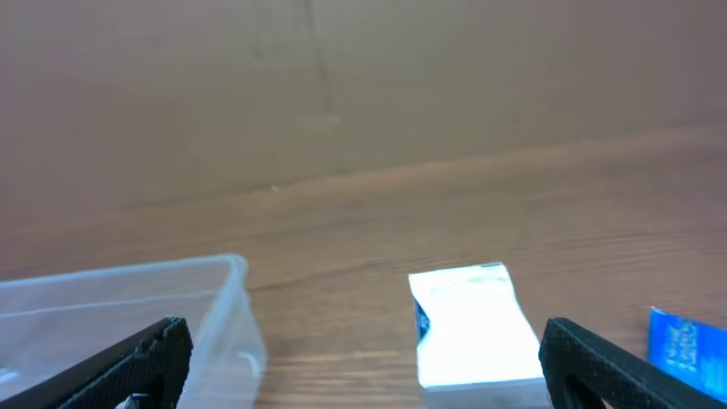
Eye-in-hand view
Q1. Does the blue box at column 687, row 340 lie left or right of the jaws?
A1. right

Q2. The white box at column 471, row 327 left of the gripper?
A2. no

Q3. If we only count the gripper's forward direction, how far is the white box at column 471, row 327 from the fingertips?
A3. 0.129 m

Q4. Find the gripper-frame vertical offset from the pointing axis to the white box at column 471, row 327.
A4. 0.117 m down

